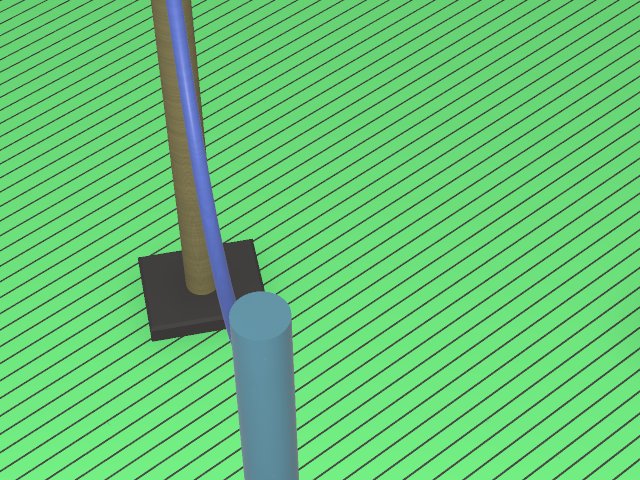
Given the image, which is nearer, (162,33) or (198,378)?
(162,33)

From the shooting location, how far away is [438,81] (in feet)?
3.959

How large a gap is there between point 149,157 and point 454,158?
8.65 inches

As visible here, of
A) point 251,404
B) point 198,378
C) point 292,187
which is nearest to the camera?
point 251,404

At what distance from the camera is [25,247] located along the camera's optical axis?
110.6cm

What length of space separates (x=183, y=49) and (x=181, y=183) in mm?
139

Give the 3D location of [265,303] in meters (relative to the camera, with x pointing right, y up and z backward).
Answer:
(-0.021, -0.024, -0.617)

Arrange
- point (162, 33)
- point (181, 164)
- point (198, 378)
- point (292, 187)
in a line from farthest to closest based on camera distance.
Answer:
point (292, 187)
point (198, 378)
point (181, 164)
point (162, 33)

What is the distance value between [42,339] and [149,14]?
12.67 inches

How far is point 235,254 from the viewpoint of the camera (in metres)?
1.079

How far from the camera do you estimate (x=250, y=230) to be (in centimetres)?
111.3

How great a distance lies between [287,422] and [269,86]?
584 mm

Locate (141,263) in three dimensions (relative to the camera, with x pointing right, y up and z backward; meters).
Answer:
(-0.119, -0.016, -1.076)

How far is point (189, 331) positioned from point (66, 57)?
29.1 centimetres

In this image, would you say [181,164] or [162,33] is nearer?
[162,33]

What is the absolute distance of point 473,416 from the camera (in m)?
1.010

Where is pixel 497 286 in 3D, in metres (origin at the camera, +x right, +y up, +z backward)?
(0.119, -0.031, -1.077)

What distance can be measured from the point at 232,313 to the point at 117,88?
621 millimetres

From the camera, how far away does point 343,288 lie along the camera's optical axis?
42.45 inches

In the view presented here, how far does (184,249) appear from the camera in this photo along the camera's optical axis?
3.371 ft

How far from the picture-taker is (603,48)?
122.8 cm

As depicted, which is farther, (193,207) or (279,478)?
(193,207)

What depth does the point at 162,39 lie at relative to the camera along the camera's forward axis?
2.914ft
